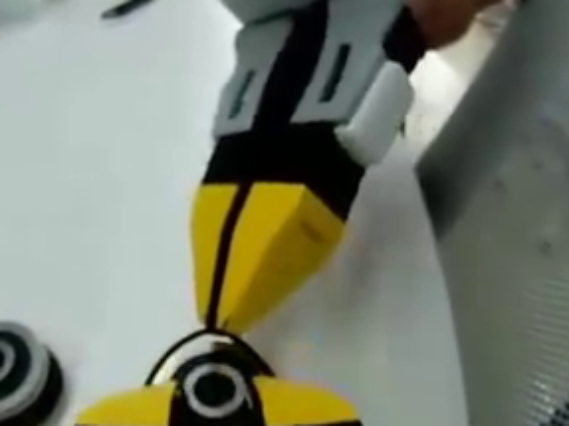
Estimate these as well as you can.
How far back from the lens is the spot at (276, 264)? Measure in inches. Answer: 4.8 in
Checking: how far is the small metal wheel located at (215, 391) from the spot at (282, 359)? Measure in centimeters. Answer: 3.7 cm
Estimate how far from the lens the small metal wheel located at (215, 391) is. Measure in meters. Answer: 0.125 m
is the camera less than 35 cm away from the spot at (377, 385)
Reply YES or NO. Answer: YES
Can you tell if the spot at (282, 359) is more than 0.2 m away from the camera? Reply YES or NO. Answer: NO
